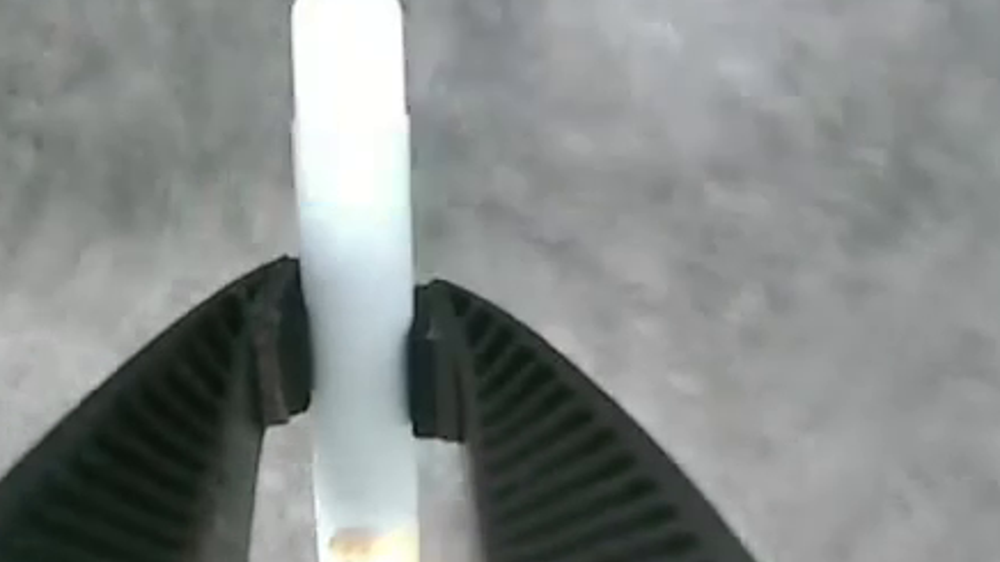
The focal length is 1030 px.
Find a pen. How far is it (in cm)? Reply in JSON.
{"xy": [347, 136], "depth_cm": 11.4}
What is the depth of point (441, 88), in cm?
14.5
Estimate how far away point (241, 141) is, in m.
0.145
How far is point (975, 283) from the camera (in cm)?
16.1
